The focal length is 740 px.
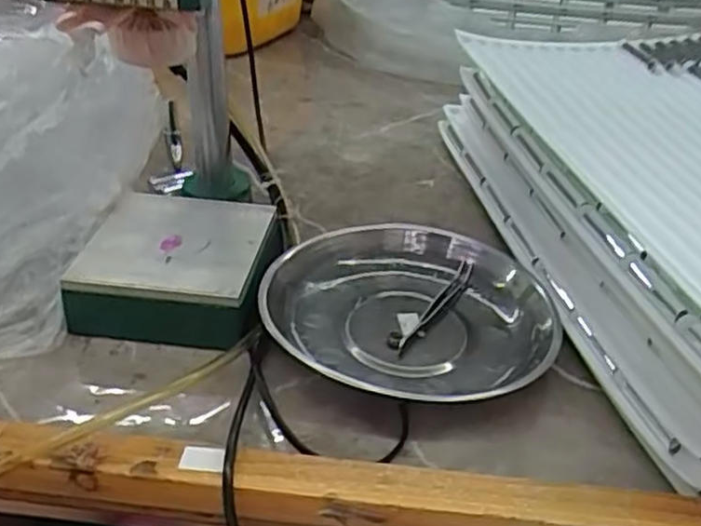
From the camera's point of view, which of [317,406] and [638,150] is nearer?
[317,406]

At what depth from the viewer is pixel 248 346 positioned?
513 mm

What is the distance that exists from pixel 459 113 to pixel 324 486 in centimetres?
48.3

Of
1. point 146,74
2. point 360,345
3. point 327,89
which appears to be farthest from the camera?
point 327,89

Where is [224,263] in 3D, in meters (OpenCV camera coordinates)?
(-0.089, 0.001, 0.529)

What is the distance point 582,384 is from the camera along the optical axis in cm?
50.3

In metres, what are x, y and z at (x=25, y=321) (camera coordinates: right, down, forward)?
(-0.226, 0.041, 0.527)

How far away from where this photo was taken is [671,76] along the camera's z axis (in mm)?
681

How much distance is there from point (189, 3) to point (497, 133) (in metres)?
0.330

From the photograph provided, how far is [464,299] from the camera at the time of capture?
578 millimetres

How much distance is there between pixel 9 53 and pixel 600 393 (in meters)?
0.508

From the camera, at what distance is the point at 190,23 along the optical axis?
0.441 metres

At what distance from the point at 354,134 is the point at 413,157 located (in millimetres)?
76

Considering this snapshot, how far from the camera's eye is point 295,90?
0.913 m

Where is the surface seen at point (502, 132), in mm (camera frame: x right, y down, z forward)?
(133, -114, 642)

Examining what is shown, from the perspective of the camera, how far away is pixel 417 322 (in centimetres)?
54.2

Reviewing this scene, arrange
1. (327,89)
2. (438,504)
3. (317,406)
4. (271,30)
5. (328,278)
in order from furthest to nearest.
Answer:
(271,30)
(327,89)
(328,278)
(317,406)
(438,504)

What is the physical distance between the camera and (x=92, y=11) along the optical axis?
1.358 feet

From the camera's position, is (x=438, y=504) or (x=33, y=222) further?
(x=33, y=222)

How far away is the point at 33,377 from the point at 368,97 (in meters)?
0.541

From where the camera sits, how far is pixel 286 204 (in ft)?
2.121

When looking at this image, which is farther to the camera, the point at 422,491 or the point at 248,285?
the point at 248,285

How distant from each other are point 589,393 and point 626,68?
1.201 feet
